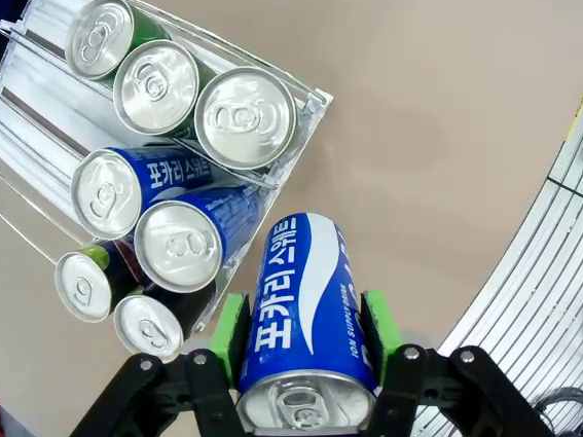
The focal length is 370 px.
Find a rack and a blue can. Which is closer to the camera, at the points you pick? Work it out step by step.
Rack: at (45, 116), depth ≈ 32.3 cm
Blue can: at (187, 234), depth ≈ 19.0 cm
Compare the depths: 19.0 < 32.3
Closer: blue can
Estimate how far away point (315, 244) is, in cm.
17.3
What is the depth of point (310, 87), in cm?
31.6
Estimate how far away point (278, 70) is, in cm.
31.5
